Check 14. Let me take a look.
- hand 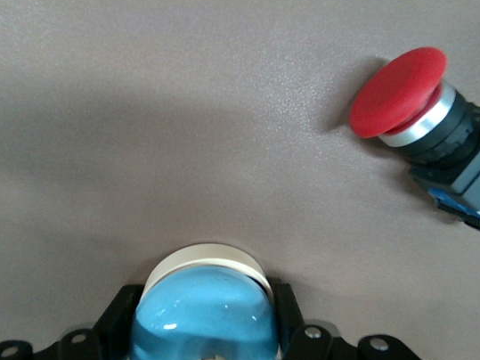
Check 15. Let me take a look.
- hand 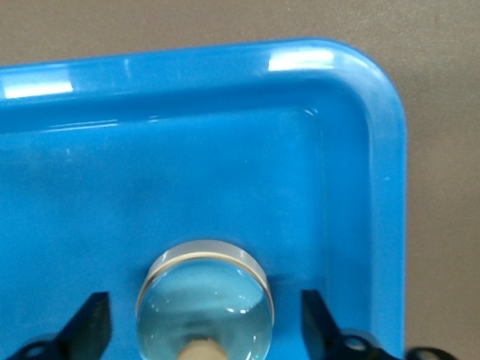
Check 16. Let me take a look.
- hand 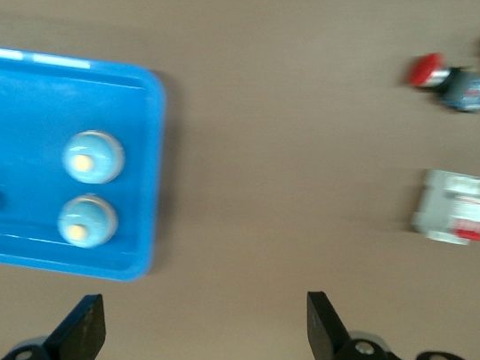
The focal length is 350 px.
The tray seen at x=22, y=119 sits 40.7 centimetres from the camera.
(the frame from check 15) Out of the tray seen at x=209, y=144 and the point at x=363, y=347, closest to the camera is the point at x=363, y=347.
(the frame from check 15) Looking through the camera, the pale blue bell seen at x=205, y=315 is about 13.3 centimetres away.
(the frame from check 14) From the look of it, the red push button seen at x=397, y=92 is 11.7 centimetres from the camera.
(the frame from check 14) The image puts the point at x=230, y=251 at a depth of 14.6 centimetres.
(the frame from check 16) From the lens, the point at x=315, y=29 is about 38.1 centimetres away.
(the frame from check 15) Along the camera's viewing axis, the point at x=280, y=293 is 16.8 centimetres out.
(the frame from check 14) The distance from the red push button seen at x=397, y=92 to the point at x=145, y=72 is 9.2 centimetres.
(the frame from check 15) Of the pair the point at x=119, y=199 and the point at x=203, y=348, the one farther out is the point at x=119, y=199.
